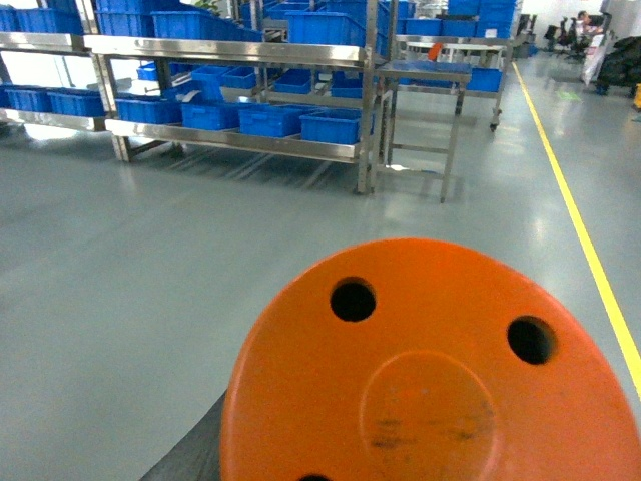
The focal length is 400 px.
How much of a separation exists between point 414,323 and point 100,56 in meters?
3.306

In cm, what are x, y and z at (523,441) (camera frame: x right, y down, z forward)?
(3.2, 3.2, 6.6)

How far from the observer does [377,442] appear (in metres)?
0.067

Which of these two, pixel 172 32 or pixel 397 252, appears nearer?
pixel 397 252

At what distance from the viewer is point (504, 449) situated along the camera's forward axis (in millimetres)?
65

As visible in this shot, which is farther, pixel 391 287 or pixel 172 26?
pixel 172 26

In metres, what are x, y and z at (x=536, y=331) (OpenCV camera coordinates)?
(0.041, 0.016, 0.080)

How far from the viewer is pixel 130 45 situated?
2.487 metres

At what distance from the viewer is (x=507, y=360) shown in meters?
0.074

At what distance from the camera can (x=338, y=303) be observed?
86 mm

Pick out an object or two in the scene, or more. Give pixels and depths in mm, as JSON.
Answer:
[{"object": "orange cap", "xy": [430, 372], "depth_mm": 72}]

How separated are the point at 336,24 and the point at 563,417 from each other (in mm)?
2359

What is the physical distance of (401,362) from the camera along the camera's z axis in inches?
2.90

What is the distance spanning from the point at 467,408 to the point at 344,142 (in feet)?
8.024

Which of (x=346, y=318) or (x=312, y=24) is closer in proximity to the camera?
(x=346, y=318)

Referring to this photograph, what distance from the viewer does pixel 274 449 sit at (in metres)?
0.067

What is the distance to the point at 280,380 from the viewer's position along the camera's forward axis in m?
0.073

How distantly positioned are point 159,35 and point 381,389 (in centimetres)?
287.1
